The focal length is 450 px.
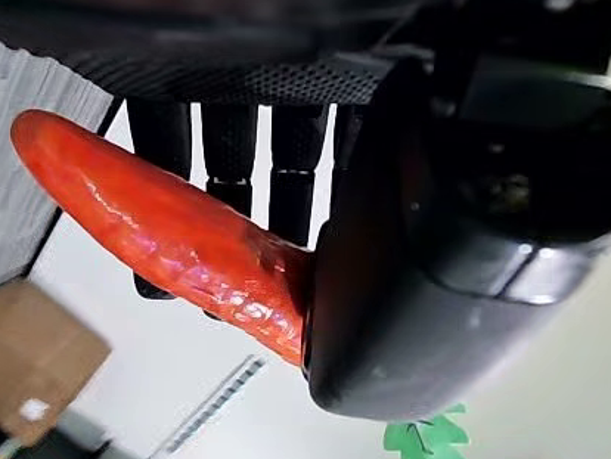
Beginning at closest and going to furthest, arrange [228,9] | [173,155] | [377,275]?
[228,9] → [377,275] → [173,155]

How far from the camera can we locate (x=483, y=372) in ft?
0.245

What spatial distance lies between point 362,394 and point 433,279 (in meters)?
0.043

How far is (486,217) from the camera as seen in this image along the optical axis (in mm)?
52

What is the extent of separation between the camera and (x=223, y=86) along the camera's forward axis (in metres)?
0.097

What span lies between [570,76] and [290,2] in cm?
3.1

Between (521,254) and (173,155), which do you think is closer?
(521,254)

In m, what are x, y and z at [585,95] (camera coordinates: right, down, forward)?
(0.032, -0.015, 0.054)

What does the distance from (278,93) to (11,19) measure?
0.056 m

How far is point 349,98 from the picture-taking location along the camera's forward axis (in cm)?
9.9

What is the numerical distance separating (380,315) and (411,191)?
0.90 inches

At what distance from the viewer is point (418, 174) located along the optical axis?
0.056 metres

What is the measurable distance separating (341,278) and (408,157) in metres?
0.030

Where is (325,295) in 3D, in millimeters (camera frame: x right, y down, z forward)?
(4, 14, 91)

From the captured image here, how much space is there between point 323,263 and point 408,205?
35 mm

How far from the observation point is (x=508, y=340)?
0.067 m

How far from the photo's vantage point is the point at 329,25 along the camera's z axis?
0.170ft

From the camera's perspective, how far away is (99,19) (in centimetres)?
5.0

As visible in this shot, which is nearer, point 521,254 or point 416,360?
point 521,254

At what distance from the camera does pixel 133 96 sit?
101mm

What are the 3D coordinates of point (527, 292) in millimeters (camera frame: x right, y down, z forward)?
(27, 8, 58)

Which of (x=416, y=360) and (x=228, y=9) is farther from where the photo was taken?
(x=416, y=360)

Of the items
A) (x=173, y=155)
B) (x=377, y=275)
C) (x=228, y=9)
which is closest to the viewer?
(x=228, y=9)
